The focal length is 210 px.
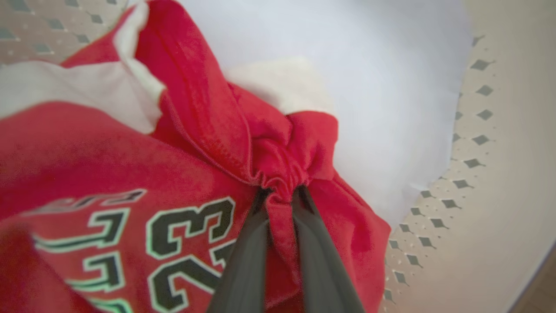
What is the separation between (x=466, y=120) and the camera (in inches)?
4.31

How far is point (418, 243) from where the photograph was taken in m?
0.12

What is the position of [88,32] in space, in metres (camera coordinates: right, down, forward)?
(-0.097, -0.068, 0.101)

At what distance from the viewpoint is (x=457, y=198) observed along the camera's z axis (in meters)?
0.11

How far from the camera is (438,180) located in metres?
0.12

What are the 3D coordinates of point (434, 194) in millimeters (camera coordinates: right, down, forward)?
(93, 17, 124)

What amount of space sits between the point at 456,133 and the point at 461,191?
33mm

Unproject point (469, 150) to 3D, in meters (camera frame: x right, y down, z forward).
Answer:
(0.103, -0.009, 0.109)

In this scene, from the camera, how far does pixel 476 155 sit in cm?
10.6

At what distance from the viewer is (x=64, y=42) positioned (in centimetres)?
9.5

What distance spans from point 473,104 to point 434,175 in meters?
0.05

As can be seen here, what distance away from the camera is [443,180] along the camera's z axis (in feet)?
0.40

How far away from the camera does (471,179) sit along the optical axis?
0.11 m

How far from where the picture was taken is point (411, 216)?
5.14 inches
